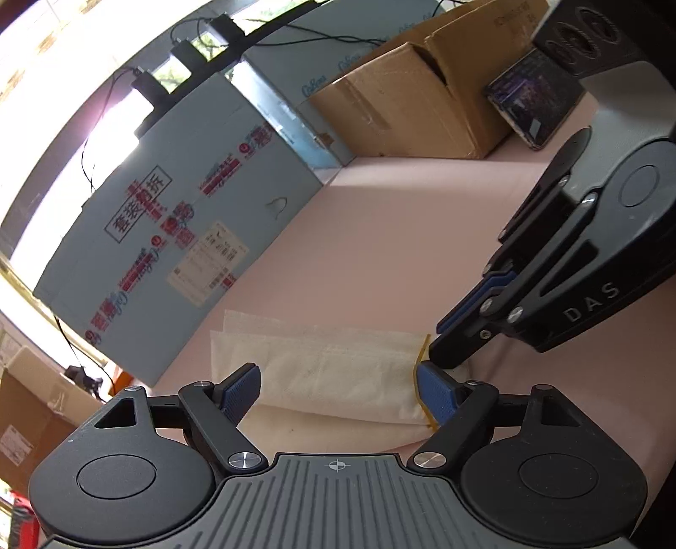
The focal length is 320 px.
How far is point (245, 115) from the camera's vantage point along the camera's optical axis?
436 millimetres

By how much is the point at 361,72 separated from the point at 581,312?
34.0 cm

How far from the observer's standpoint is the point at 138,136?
38.2 cm

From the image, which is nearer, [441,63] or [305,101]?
[441,63]

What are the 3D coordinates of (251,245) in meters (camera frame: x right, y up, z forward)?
(-0.145, 0.077, 0.503)

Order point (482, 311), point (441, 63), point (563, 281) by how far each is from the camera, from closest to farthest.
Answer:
point (563, 281) < point (482, 311) < point (441, 63)

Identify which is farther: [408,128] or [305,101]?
[305,101]

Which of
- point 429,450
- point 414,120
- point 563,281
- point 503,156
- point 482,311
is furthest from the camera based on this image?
point 414,120

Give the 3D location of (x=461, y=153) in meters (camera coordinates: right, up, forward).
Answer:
(0.135, 0.154, 0.306)

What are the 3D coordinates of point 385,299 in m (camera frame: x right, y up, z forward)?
(0.037, -0.005, 0.251)

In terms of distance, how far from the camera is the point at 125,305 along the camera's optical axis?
419mm

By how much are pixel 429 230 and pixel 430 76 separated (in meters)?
0.149

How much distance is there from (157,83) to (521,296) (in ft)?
1.829

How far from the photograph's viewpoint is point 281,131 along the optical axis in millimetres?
571

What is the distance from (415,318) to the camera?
0.714 feet

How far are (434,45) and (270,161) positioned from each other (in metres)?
0.342

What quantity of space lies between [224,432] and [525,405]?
8.9 centimetres

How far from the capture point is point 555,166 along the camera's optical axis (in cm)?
13.9

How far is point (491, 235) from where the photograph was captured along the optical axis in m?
0.217

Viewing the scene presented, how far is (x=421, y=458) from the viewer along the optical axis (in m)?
0.060

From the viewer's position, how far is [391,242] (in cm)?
29.7

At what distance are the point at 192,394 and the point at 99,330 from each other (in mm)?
458

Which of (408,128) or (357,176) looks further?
(357,176)
